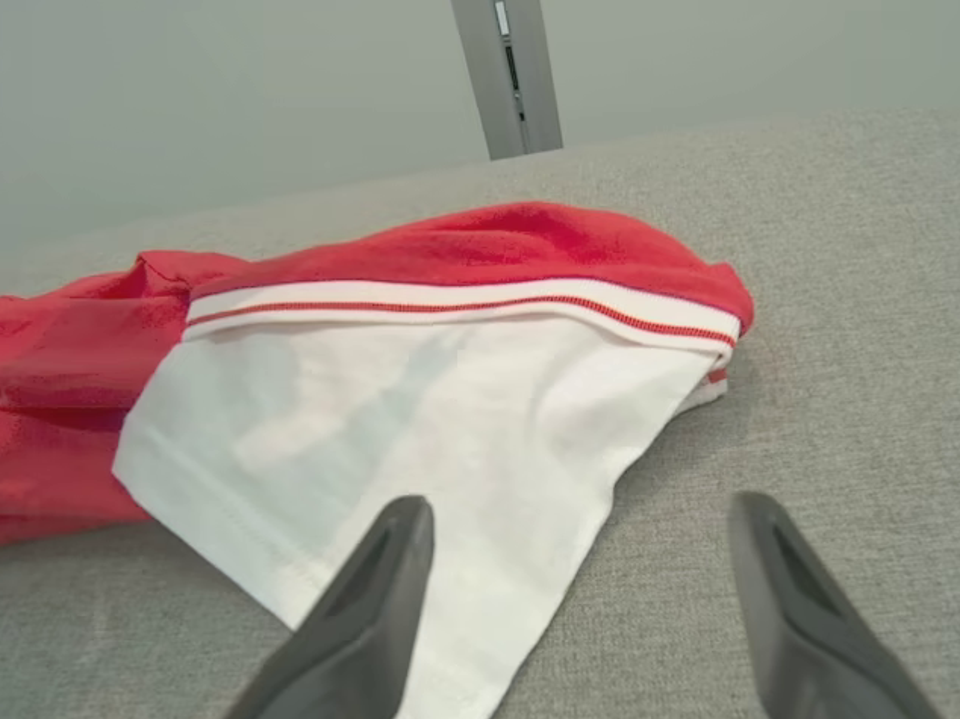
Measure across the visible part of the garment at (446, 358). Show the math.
True size ≈ 13.9 cm
Edges: (268, 608), (555, 206)
Apparent size = √((555 − 268)² + (608 − 206)²) = 494 px
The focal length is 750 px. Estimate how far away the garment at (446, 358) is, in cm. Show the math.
Depth = focal length × true size / apparent size = 750 × 13.9 / 494 = 21.1 cm
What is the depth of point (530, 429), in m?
0.195
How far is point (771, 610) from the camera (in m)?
0.086
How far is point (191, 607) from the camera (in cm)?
19.9
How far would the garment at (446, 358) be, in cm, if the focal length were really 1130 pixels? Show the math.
Depth = focal length × true size / apparent size = 1130 × 13.9 / 494 = 31.8 cm
